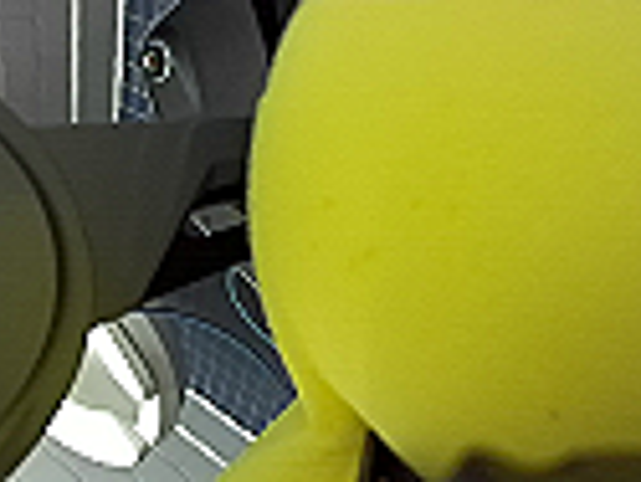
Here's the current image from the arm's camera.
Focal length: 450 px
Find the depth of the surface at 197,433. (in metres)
1.157 m
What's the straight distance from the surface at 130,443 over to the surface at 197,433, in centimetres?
41.7 cm
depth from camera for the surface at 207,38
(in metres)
0.576 m
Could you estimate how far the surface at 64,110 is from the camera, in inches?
44.5 in
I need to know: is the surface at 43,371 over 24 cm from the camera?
no
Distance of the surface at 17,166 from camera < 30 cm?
yes
